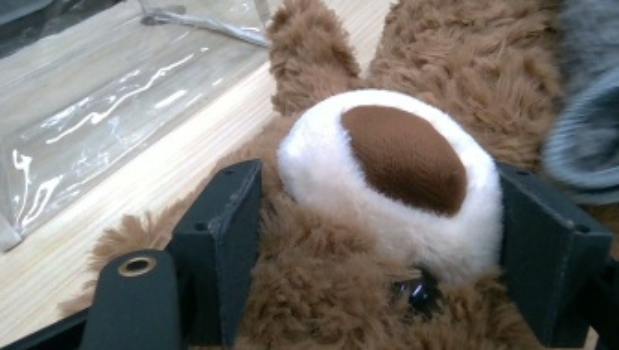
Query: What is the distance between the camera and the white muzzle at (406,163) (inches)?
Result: 3.4
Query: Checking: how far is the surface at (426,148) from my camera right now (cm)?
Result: 8.8
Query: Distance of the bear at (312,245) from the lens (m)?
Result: 0.088
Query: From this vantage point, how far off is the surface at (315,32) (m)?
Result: 0.176
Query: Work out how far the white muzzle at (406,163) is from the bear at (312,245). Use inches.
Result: 1.1
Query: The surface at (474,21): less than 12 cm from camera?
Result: no
